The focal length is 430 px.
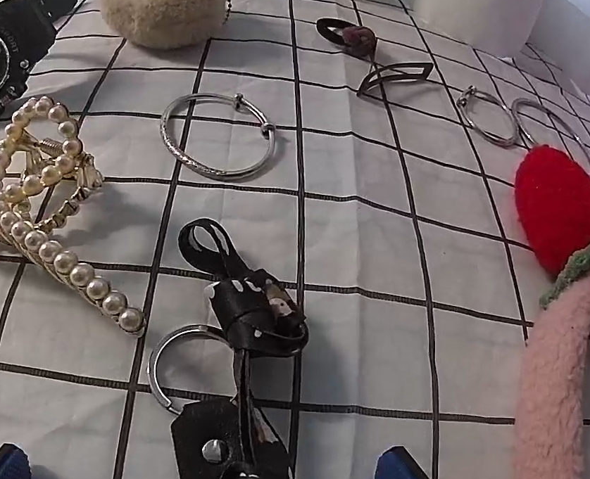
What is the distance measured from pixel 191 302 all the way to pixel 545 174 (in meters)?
0.162

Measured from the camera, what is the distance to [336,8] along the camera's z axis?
282mm

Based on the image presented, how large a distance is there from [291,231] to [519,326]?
0.097m

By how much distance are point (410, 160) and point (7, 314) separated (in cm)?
17.5

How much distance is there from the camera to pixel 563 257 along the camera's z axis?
0.519ft

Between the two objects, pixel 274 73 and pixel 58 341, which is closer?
pixel 58 341

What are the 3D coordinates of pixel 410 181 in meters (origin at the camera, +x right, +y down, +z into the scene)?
(0.050, -0.026, 0.184)

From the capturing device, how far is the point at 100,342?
0.380 ft

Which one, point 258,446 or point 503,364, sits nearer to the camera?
point 258,446

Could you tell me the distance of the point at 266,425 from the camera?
10.4 centimetres

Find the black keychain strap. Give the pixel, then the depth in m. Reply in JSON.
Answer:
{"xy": [246, 463], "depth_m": 0.090}

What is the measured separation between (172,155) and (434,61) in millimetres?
196

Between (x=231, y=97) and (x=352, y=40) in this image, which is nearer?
(x=231, y=97)

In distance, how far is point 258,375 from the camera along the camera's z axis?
0.120 metres

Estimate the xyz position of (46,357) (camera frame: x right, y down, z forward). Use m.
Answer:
(-0.073, 0.033, 0.109)

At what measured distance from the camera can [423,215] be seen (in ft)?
0.568

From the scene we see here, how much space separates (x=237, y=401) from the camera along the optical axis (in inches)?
3.97

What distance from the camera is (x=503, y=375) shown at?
0.456 feet
